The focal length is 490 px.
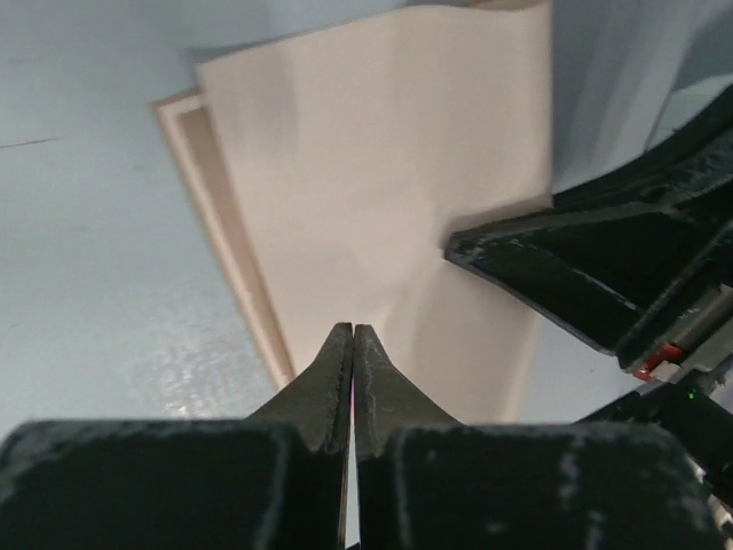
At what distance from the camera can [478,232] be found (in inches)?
8.27

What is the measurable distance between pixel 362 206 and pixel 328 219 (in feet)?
0.05

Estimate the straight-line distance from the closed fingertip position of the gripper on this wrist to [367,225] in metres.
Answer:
0.06

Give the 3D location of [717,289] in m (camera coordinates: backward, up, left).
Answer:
(-0.169, -0.005, -0.120)

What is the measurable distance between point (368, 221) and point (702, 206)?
11.7cm

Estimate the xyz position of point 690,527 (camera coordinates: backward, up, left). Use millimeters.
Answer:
(-30, -15, -20)

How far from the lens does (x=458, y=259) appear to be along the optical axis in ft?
0.71

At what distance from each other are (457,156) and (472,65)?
0.111 ft

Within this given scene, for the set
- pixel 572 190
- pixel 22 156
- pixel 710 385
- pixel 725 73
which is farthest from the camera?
pixel 710 385

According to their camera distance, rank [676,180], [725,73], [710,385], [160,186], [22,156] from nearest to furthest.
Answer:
[22,156] < [160,186] < [676,180] < [725,73] < [710,385]

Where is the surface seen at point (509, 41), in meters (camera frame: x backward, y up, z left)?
(-0.179, 0.085, -0.052)

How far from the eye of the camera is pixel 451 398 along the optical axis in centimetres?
28.8

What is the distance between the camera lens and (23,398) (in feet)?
0.52

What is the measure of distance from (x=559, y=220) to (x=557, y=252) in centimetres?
1.3

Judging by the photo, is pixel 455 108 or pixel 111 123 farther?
pixel 455 108

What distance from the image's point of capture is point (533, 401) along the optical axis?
1.201 feet

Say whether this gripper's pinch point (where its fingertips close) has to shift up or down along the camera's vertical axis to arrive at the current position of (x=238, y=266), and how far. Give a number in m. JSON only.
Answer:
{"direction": "up", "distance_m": 0.022}

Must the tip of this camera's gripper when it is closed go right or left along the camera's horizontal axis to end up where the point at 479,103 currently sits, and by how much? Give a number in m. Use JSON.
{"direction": "right", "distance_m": 0.046}

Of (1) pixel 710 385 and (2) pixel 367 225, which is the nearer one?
(2) pixel 367 225

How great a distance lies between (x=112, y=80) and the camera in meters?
0.12

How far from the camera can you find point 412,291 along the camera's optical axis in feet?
0.75

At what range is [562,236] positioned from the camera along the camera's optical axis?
19.5 centimetres

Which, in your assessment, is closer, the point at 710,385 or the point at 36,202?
the point at 36,202

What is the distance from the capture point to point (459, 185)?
0.20m

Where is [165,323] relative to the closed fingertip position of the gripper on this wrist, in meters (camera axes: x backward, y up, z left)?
(-0.022, 0.002, 0.067)

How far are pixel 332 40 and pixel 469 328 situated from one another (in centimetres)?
16.0

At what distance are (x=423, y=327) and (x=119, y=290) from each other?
0.14 m
